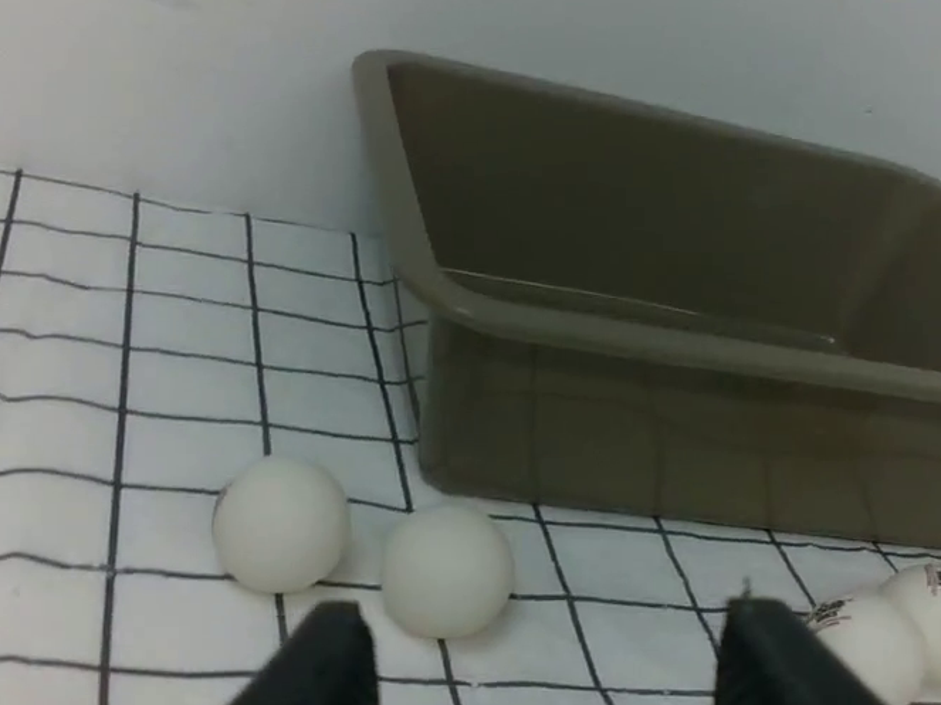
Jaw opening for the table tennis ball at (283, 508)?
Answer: 3.8 centimeters
